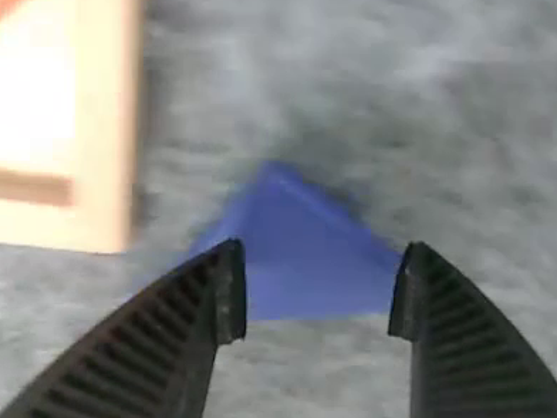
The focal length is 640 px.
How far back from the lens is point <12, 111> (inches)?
Around 5.0in
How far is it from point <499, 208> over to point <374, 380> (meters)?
Around 0.052m
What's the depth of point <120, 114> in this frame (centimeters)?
Around 12.4cm
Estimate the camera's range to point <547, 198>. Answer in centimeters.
Around 14.3cm
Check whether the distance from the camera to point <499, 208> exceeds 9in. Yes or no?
No
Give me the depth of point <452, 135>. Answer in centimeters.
Around 13.5cm
